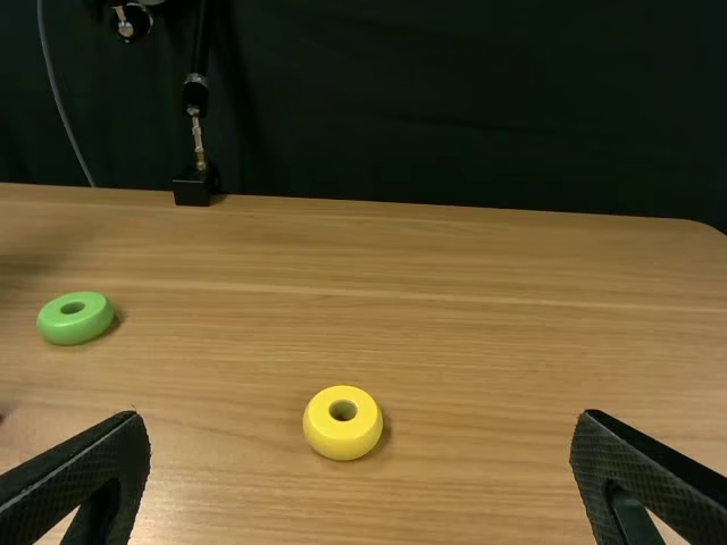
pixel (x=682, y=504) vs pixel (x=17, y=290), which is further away pixel (x=17, y=290)
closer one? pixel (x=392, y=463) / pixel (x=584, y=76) pixel (x=392, y=463)
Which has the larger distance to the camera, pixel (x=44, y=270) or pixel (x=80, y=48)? pixel (x=80, y=48)
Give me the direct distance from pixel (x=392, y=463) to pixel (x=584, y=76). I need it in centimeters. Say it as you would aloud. sixty centimetres
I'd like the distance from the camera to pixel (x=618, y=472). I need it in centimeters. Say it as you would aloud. eight centimetres
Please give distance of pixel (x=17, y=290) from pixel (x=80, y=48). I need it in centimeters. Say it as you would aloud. forty-one centimetres
